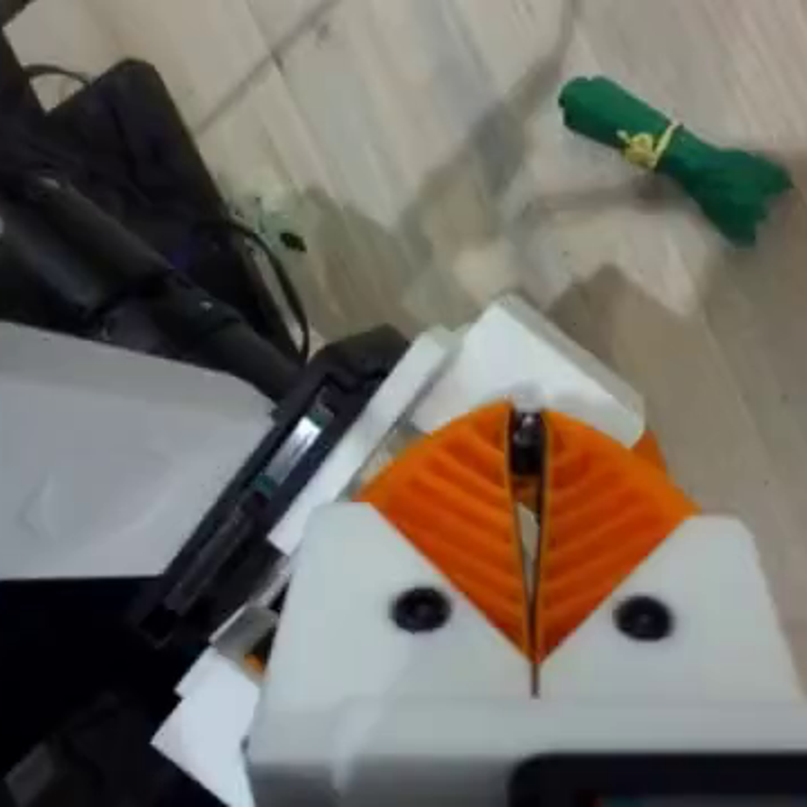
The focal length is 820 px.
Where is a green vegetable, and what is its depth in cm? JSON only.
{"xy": [671, 146], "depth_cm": 33.7}
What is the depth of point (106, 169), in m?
0.412
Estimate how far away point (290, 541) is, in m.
0.221
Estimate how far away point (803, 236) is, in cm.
35.2
